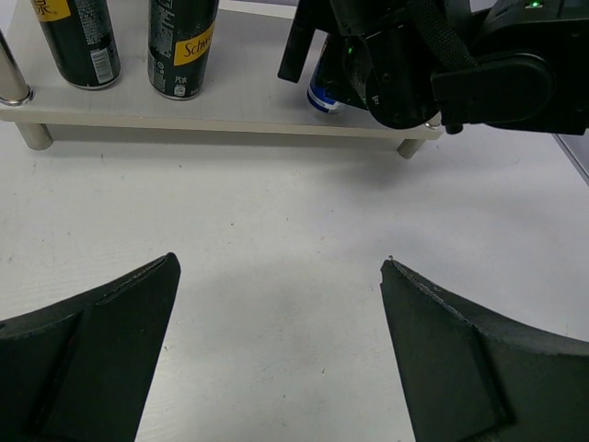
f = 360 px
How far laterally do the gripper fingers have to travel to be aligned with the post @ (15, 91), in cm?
Left: 24.6 cm
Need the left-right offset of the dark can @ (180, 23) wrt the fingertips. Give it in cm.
Left: 9.3 cm
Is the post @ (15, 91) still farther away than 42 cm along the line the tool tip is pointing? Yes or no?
No
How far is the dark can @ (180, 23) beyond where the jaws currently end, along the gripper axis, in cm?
24.1 cm
